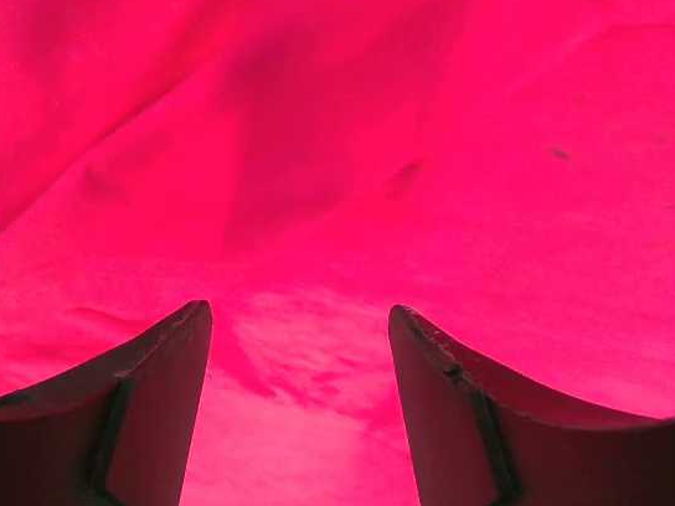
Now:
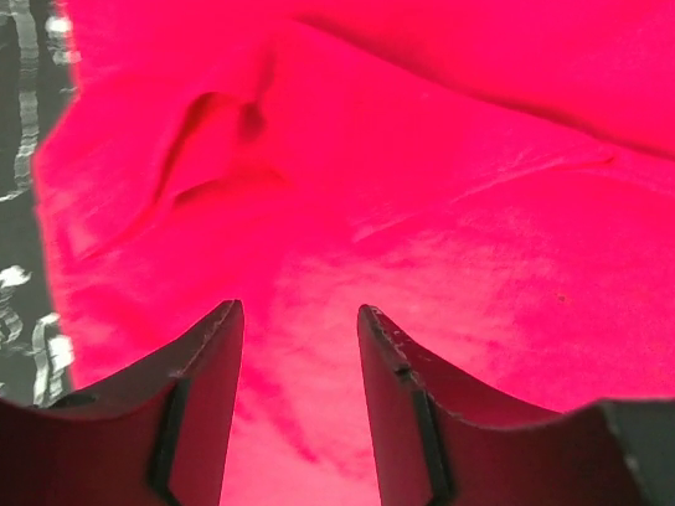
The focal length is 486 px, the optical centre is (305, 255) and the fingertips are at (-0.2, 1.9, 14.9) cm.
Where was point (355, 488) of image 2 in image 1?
[317, 418]
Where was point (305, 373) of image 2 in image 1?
[244, 289]
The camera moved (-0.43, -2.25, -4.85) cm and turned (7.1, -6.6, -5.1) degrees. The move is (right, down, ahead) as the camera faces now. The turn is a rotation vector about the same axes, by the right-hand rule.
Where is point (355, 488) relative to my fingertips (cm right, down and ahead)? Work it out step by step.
In image 1: (317, 418)
Lens distortion: small
Without the rotation = (317, 418) rotated by (-7.1, 6.6, 5.1) degrees = (357, 493)
Parallax in y = 493 − 488 = 5 px, too small to triangulate
Depth by eye ≈ 25.5 cm
Right of the camera = (x − centre x) × depth / focal length = (355 − 305) × 25.5 / 486 = 2.6 cm
Down from the camera = (y − centre y) × depth / focal length = (488 − 255) × 25.5 / 486 = 12.2 cm
Offset = (right, down, depth) − fingertips = (2.6, 12.2, 25.5) − (-0.2, 1.9, 14.9) = (2.8, 10.3, 10.6) cm
Between the fingers? no
